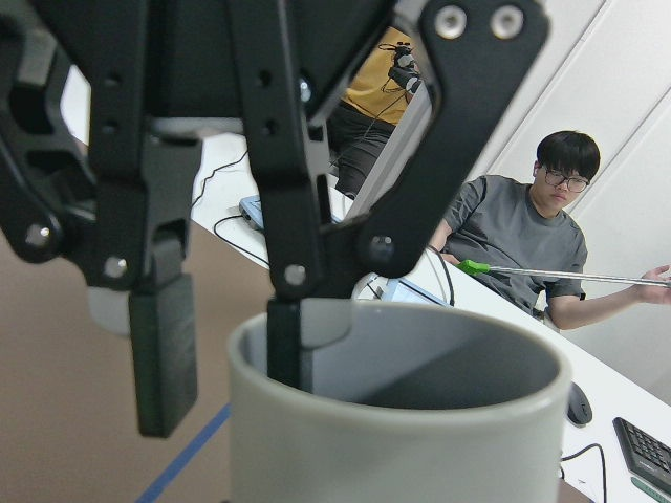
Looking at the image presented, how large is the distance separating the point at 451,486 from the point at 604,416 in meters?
1.086

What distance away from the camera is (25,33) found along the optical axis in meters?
0.113

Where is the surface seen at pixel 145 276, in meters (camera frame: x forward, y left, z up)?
(0.118, 0.047, -0.006)

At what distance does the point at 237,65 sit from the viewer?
0.337ft

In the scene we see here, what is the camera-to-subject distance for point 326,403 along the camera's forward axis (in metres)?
0.096

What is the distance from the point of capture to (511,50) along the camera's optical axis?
0.095 meters

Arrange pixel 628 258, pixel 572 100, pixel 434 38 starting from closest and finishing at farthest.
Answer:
pixel 434 38 < pixel 572 100 < pixel 628 258

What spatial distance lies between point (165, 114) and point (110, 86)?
1.3 centimetres

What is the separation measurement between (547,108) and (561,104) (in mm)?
58

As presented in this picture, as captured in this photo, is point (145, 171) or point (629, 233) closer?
point (145, 171)

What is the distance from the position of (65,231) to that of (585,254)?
179.0 cm

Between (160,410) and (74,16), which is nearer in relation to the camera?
(74,16)

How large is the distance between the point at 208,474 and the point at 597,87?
90.25 inches

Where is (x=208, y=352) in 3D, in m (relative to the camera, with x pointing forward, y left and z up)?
(0.493, 0.131, -0.105)

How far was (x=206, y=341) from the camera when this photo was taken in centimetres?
50.5

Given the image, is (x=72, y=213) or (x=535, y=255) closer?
(x=72, y=213)

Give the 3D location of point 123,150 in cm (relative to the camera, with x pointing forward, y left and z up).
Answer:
(11.0, 4.9, 2.3)

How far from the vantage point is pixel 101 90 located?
108 mm

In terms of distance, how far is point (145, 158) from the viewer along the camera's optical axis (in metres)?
0.112

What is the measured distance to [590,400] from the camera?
3.361ft

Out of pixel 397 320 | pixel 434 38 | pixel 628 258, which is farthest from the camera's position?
pixel 628 258

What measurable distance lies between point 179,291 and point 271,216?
0.039 metres

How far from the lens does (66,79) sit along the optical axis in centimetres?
12.6
